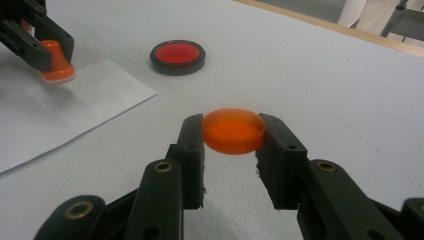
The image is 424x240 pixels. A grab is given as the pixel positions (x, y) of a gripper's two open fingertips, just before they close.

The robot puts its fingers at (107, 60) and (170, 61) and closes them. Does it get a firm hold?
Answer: No

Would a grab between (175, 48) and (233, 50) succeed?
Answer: No

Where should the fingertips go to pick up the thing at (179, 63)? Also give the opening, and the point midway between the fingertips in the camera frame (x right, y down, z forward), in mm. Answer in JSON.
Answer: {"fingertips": [[142, 61], [212, 57]], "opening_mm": 88, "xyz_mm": [-42, -76, 276]}

